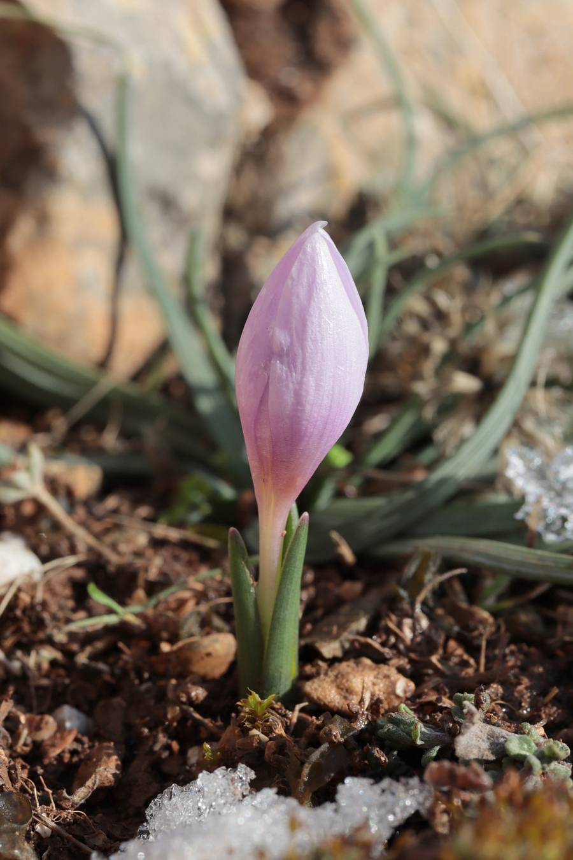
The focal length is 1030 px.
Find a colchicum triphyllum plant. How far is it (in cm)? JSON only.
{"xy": [290, 437], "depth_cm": 14.0}
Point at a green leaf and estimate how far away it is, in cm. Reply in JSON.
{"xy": [285, 618], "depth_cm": 14.9}
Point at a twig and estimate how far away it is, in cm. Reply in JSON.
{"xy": [166, 531], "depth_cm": 19.8}
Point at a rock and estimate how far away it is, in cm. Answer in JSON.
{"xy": [356, 685], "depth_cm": 15.6}
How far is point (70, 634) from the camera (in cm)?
17.8
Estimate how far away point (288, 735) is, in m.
0.151
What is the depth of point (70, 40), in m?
0.236
